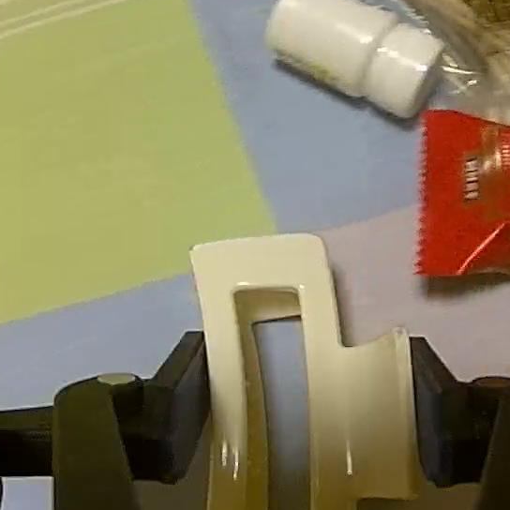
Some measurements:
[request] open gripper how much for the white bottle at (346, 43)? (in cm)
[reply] 2.5
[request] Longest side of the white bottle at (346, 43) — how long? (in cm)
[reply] 4.9
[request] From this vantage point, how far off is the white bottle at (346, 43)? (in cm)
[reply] 18.8
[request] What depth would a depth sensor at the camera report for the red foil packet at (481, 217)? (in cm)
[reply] 16.3
